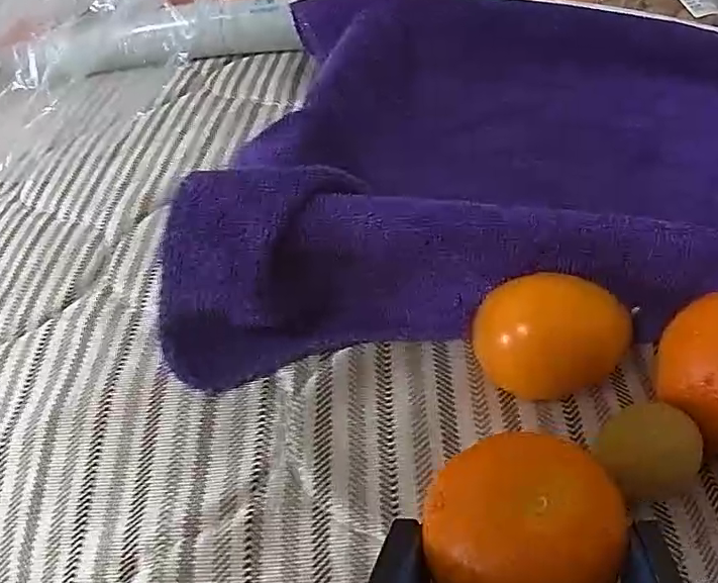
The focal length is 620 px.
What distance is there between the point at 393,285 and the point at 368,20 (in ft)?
0.546

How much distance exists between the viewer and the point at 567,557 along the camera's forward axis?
0.308 ft

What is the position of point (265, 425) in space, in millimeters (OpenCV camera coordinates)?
(-24, 32, 151)

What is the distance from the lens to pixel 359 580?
0.120m

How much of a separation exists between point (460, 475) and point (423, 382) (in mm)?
49

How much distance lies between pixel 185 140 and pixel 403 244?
6.20 inches

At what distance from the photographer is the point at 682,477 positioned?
116mm

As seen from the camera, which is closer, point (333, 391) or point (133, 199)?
point (333, 391)

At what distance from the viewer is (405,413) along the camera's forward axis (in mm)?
151

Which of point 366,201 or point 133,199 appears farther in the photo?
point 133,199

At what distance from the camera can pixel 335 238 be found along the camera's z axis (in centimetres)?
14.9

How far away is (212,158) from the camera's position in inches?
9.95

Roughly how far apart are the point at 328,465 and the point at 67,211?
16.7 centimetres

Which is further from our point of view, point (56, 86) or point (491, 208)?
point (56, 86)

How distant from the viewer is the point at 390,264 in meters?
0.153

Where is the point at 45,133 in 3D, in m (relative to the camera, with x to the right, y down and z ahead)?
(-0.170, -0.086, 0.295)

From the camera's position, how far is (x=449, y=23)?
29.3 cm
